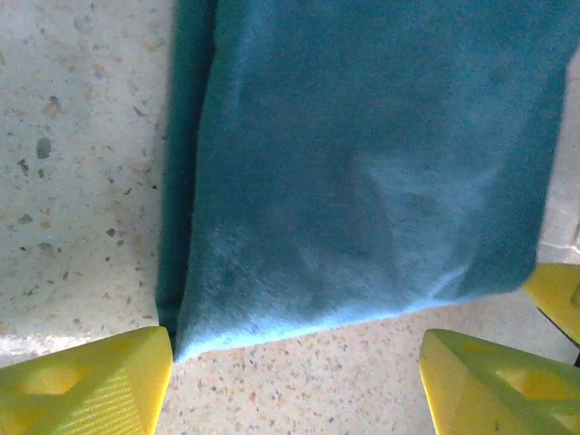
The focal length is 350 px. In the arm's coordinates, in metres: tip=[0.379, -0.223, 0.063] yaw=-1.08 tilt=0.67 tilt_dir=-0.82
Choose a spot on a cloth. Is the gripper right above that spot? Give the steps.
Cloth: pixel (361, 147)
Spot straight below the gripper: (231, 291)
Gap right in the image: about 0.064 m
Gap up in the image: about 0.043 m
Image right, in the arm's axes = (cos(yaw), sin(yaw)) = (cos(-1.08), sin(-1.08)) = (0.471, -0.882)
Image up, in the arm's axes = (-sin(yaw), cos(yaw)) = (0.882, 0.471)
Move = gap right * image right + gap up * image up = 0.064 * (0.471, -0.882) + 0.043 * (0.882, 0.471) = (0.068, -0.036) m
Target = tip + move = (0.379, -0.223) + (0.068, -0.036) = (0.447, -0.259) m
Distance to move = sqrt(0.068^2 + (-0.036)^2) = 0.077 m
Lined up (within 0.02 m)? 0.077 >= 0.02, so no
